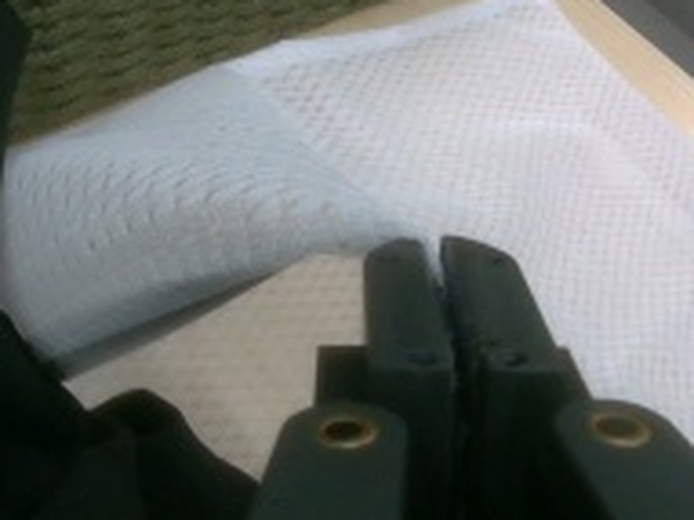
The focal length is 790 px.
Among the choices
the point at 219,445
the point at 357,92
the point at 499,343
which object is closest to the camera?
the point at 499,343

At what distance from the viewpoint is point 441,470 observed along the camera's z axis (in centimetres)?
8.1

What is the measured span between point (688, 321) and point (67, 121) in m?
0.271

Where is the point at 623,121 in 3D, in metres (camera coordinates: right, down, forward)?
(0.139, -0.070, 0.394)

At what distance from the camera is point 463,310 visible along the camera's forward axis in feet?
0.313

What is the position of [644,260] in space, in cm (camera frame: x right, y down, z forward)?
(13.2, 0.0, 34.7)

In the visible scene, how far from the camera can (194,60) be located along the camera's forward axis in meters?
0.341

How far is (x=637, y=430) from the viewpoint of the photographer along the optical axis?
0.072 metres

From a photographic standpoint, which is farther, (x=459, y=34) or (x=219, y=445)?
(x=459, y=34)

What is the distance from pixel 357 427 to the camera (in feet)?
0.241

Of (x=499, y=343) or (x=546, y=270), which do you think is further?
(x=546, y=270)

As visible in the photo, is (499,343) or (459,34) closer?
(499,343)

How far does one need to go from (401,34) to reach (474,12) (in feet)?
0.152

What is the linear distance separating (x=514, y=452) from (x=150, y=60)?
279 mm

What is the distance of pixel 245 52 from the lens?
359 mm

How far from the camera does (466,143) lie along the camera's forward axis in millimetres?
358

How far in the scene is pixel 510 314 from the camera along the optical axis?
0.094 metres

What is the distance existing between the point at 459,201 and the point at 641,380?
10.3 centimetres

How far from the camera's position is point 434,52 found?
38.6cm

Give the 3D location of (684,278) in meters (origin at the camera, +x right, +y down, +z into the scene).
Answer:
(0.150, 0.008, 0.346)

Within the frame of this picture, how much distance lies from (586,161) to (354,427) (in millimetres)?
324

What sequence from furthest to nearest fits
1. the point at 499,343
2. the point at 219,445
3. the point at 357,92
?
the point at 357,92
the point at 219,445
the point at 499,343

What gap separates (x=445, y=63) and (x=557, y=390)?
1.054 feet
